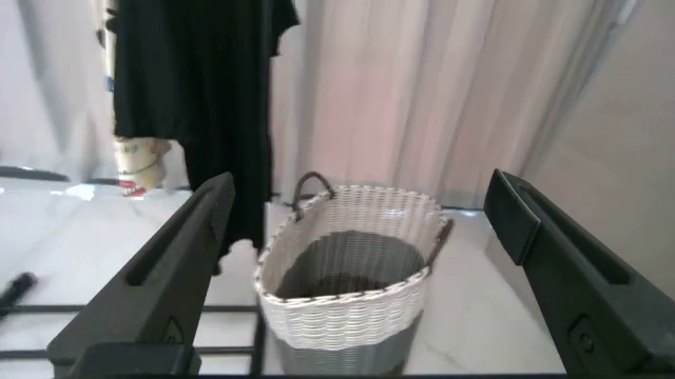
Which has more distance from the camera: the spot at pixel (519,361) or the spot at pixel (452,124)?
the spot at pixel (452,124)

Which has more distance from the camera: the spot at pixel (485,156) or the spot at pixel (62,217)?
the spot at pixel (485,156)

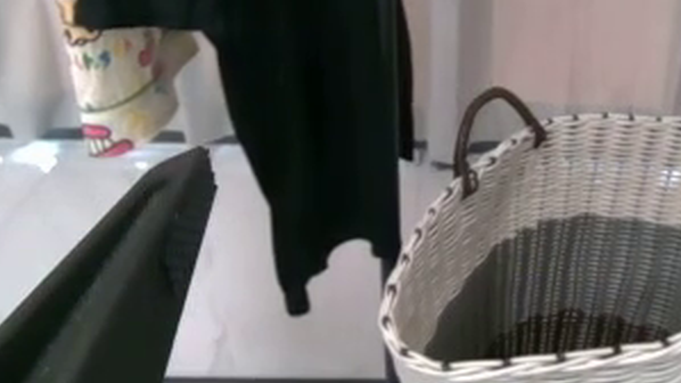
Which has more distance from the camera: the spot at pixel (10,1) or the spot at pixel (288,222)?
the spot at pixel (10,1)

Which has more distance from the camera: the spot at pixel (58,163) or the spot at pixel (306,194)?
the spot at pixel (58,163)

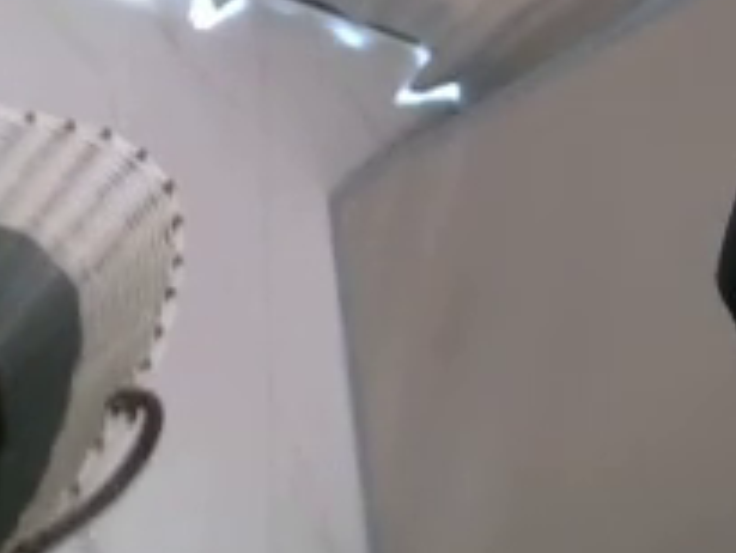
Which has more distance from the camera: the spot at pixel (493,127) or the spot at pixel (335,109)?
the spot at pixel (335,109)

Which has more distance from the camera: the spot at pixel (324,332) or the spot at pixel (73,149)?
the spot at pixel (324,332)

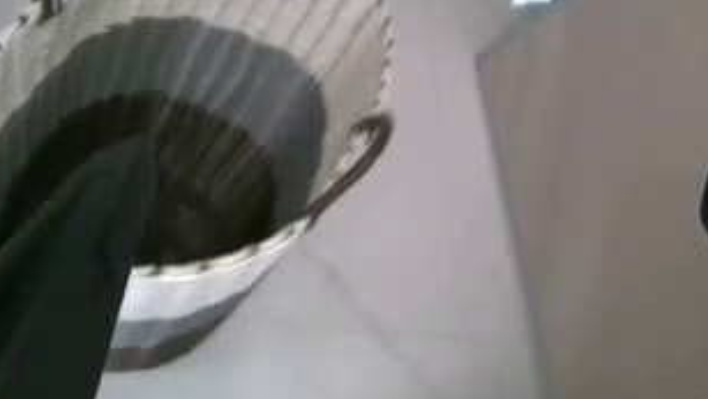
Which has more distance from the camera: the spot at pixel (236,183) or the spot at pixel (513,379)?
the spot at pixel (513,379)

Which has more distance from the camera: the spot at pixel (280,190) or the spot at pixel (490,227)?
the spot at pixel (490,227)

